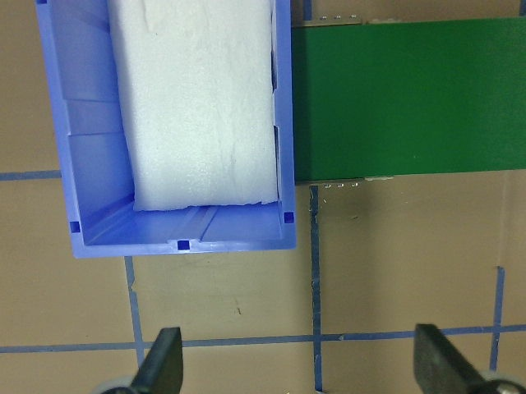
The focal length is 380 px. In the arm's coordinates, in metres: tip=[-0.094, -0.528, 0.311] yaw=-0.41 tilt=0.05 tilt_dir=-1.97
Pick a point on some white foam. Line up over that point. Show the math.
White foam: pixel (192, 57)
Going straight down, the gripper lands at: (280, 229)
Gap right in the image ~ -0.088 m
Gap up in the image ~ 0.168 m
Image right, in the arm's axes = (cos(yaw), sin(yaw)) = (cos(-0.41), sin(-0.41)) = (0.917, -0.399)
Image up, in the arm's axes = (-sin(yaw), cos(yaw)) = (0.399, 0.917)
Move = gap right * image right + gap up * image up = -0.088 * (0.917, -0.399) + 0.168 * (0.399, 0.917) = (-0.014, 0.189) m
Target = tip + move = (-0.094, -0.528) + (-0.014, 0.189) = (-0.108, -0.339) m
Distance to move = sqrt((-0.014)**2 + 0.189**2) = 0.190 m
Already lined up (within 0.02 m)? 0.190 >= 0.02, so no
